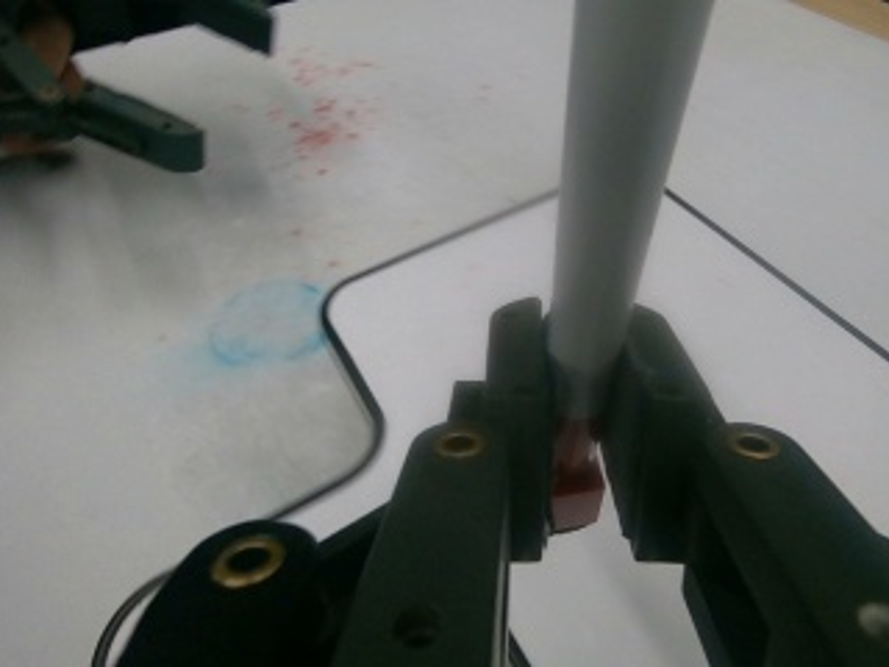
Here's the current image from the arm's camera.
Could you tell me the width of the bluish stain? [meters]
0.041 m
For this image, determine the depth of the grey marker. [meters]
0.055 m
Looking at this photo, what's the depth of the bluish stain? [meters]
0.230 m
